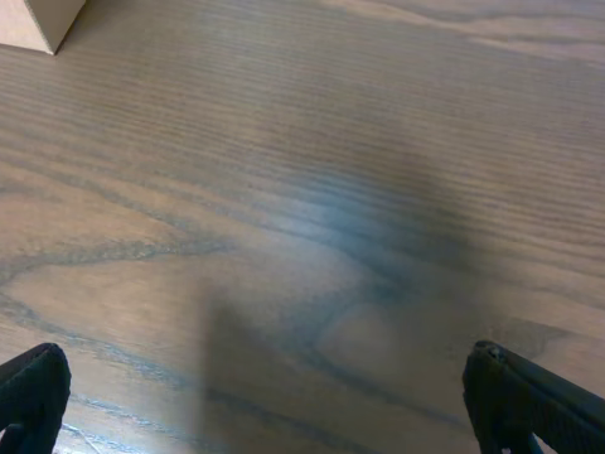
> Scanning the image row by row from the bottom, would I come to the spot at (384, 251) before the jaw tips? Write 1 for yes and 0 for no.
0
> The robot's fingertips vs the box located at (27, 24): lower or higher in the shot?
lower
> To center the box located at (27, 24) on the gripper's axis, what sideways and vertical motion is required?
left: 129 millimeters / up: 79 millimeters
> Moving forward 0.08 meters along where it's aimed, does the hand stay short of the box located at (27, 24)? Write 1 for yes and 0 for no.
1
